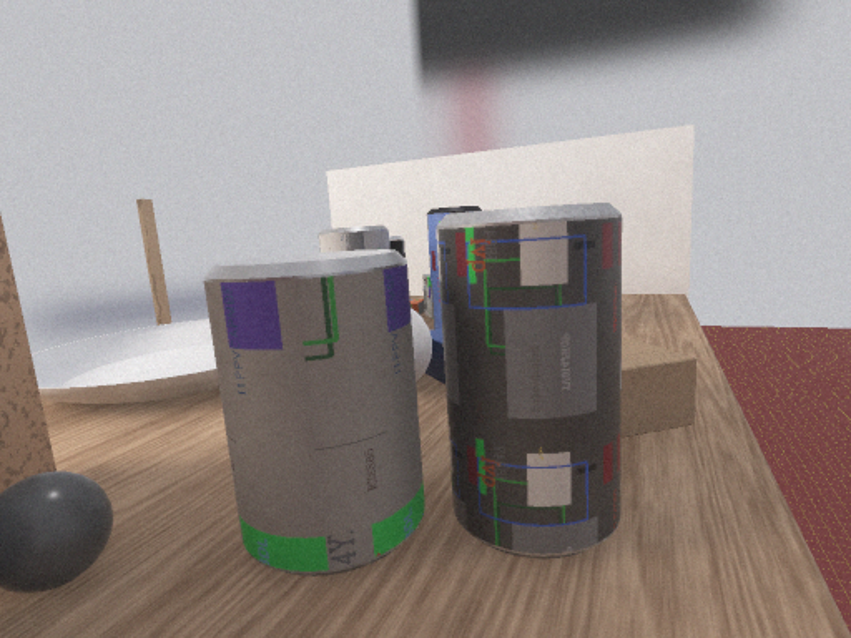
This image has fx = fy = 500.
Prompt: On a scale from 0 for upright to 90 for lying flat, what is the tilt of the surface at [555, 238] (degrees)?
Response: 0

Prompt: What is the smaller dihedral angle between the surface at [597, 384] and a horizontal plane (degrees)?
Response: 90

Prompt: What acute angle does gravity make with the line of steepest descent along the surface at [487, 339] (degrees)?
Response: 0

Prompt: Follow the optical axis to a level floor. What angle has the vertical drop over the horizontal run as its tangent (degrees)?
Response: 10

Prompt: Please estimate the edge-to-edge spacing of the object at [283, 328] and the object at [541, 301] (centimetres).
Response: 1.2

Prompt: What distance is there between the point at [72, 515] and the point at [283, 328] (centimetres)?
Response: 10.1

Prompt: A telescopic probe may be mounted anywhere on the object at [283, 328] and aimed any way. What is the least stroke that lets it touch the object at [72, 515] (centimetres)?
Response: 4.4

